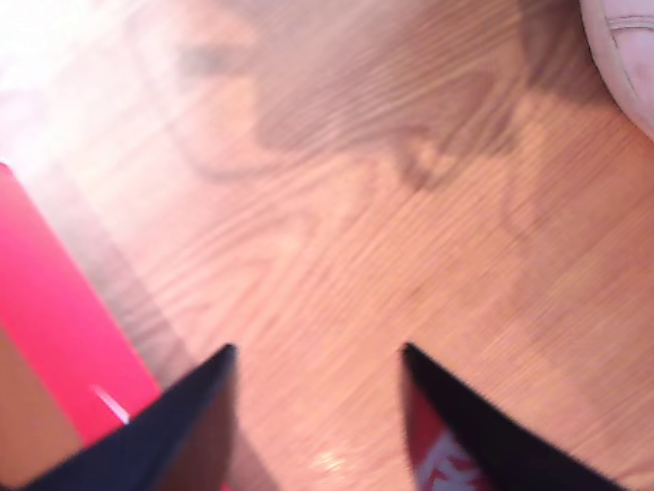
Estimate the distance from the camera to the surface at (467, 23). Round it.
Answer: Approx. 30 cm
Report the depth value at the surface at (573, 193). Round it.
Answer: Approx. 30 cm
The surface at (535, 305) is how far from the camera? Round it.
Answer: Approx. 30 cm
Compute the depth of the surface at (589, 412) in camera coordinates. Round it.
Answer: Approx. 30 cm
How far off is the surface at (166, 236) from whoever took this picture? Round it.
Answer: Approx. 31 cm
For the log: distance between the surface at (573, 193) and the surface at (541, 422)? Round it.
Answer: Approx. 11 cm
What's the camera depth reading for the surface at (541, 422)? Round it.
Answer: Approx. 31 cm
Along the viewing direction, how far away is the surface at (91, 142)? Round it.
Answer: Approx. 31 cm
